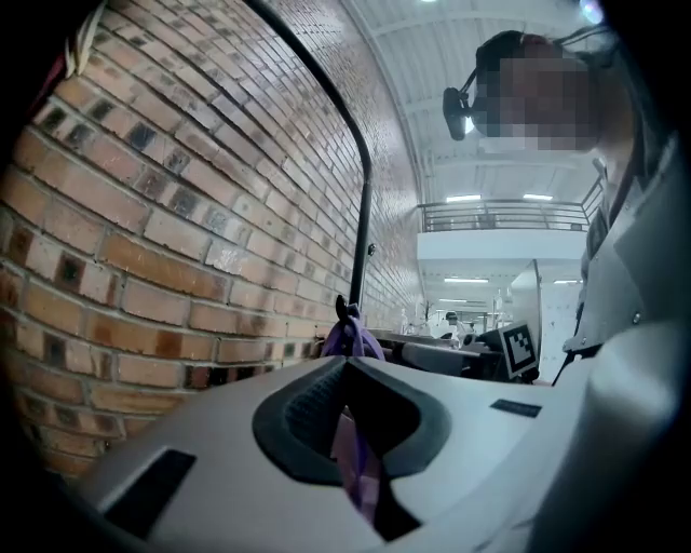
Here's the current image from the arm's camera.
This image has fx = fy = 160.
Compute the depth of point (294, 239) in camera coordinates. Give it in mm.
449 mm.

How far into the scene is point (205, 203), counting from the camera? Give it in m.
0.240 m.

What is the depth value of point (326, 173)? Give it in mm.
567 mm.

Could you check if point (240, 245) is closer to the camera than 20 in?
Yep.

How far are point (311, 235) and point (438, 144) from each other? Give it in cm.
539.6 cm.

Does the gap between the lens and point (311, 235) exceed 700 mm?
Nope.

